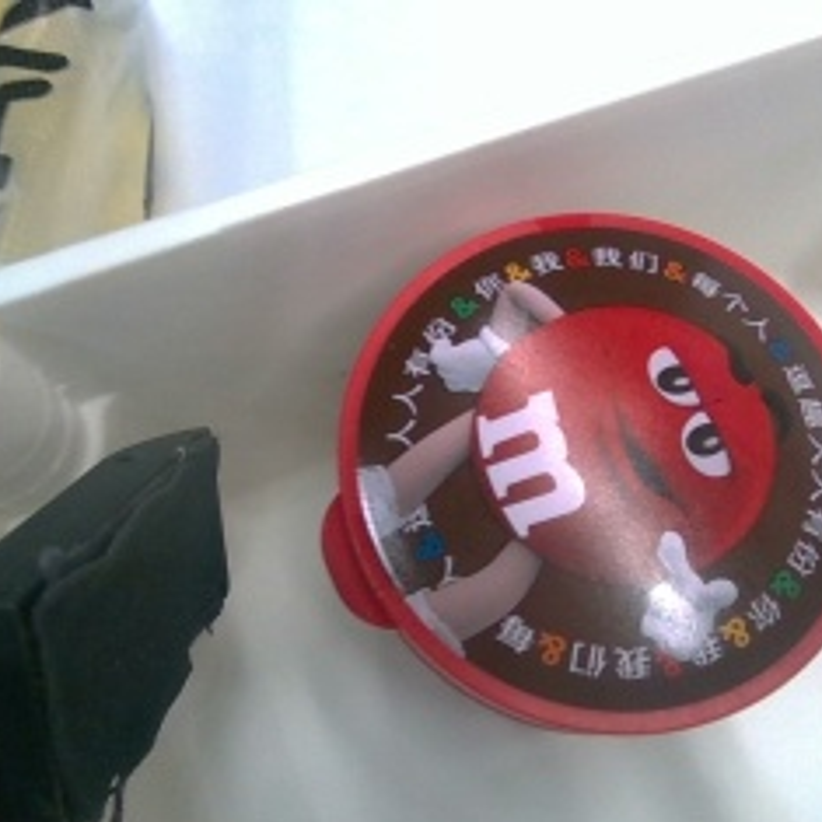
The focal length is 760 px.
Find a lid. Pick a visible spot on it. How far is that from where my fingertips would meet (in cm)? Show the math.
Where the fingertips would meet: pixel (551, 463), depth ≈ 11.2 cm
Lid: pixel (599, 522), depth ≈ 8.3 cm
Ahead = object depth − fingertip depth = 8.3 − 11.2 = -2.9 cm
Right of the fingertips ≈ 0.3 cm
Down from the fingertips ≈ 0.5 cm
Total distance = √(ahead² + right² + down²) = √((-2.9)² + 0.3² + 0.5²) = 3.0 cm
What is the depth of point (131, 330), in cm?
9.7
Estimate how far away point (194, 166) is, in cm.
18.6
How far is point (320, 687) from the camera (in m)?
0.145
